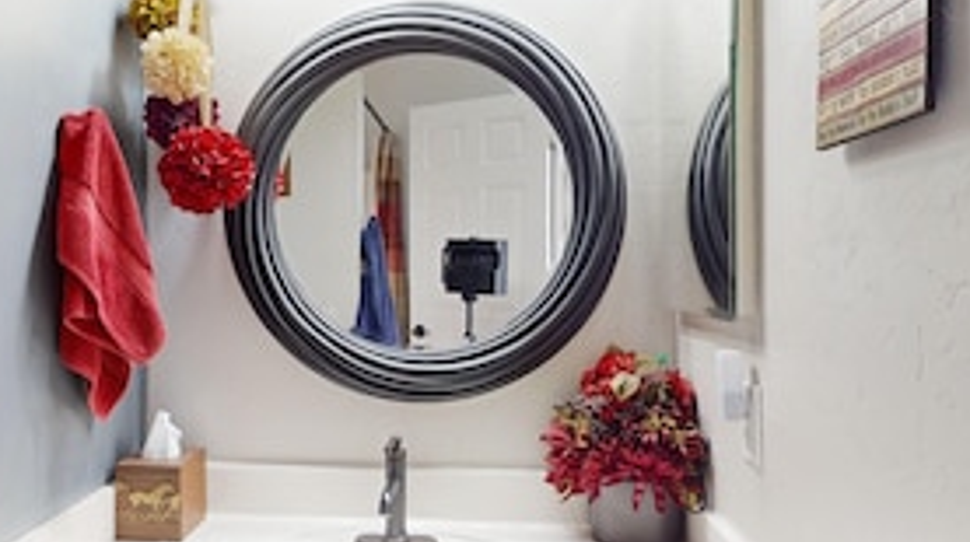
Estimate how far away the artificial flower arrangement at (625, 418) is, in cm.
152.2
